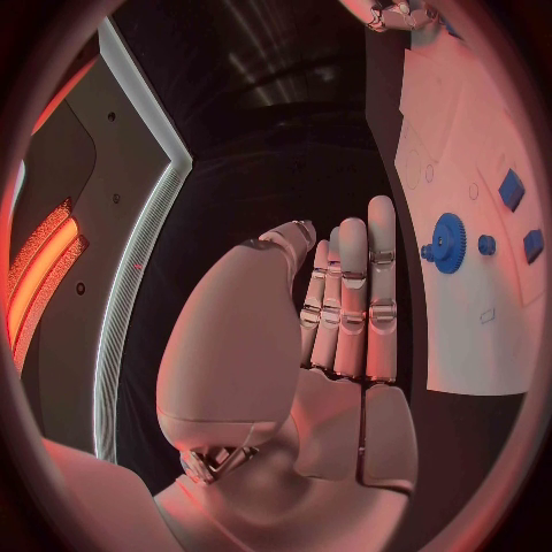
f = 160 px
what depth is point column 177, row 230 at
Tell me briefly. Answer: About 109.8 cm.
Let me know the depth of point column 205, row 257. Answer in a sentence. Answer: It's about 92.6 cm away.
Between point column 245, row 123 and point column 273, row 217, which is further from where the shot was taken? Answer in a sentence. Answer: Point column 245, row 123 is more distant.
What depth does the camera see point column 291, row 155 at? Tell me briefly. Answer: Approximately 97.3 cm.
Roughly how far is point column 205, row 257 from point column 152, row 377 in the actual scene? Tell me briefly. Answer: Best guess: 79.7 cm.
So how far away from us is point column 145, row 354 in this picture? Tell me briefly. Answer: About 86.8 cm.
